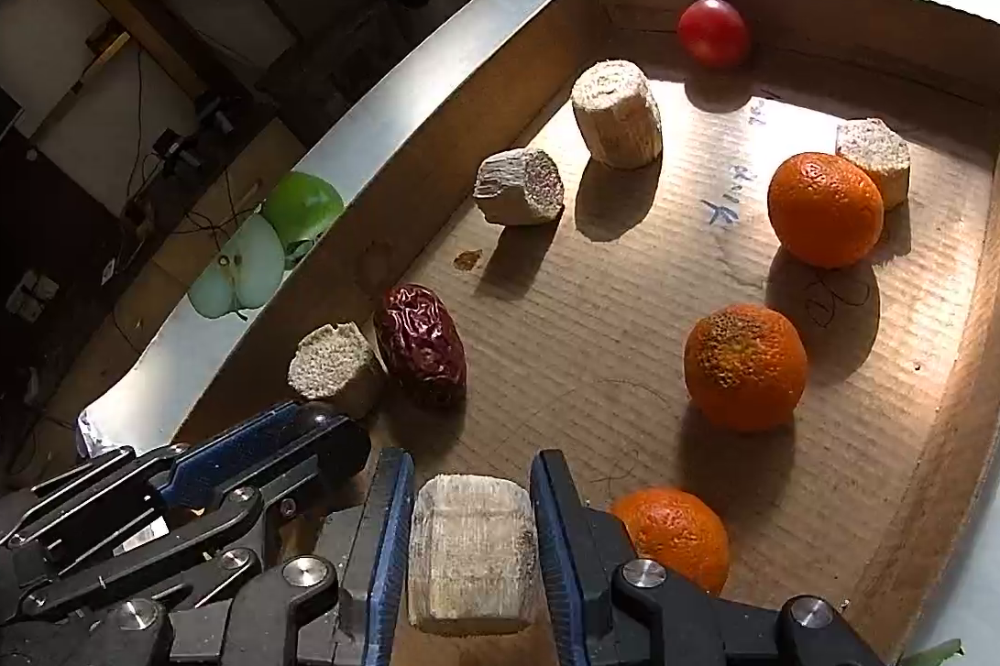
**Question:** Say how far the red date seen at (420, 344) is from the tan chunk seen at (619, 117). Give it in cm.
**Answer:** A string stretched from the red date seen at (420, 344) to the tan chunk seen at (619, 117) would measure 10.1 centimeters.

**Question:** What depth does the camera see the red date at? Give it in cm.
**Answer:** The red date appears at a camera distance of 17.0 centimeters.

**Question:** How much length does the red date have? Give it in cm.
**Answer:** End to end, the red date spans about 4.2 centimeters.

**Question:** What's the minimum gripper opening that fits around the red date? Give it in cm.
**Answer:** In reality, the red date is 2.5 centimeters wide.

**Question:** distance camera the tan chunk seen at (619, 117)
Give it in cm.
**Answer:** Judging by eye, the tan chunk seen at (619, 117) is 17.8 centimeters from the camera.

